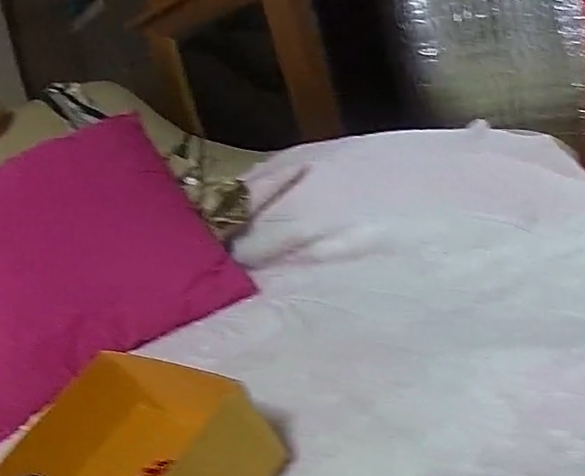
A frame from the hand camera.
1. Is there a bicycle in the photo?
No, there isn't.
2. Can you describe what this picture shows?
A bright cushion and an open yellow-orange box rest on a surface covered with pale fabric, with a wooden frame and something shiny like plastic wrap in the background.
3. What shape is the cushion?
Square
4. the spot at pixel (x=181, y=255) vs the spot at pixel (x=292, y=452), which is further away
The spot at pixel (x=181, y=255)
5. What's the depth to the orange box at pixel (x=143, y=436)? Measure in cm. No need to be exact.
Around 42 cm
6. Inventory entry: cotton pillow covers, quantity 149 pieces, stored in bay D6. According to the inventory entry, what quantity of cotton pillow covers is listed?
149 pieces
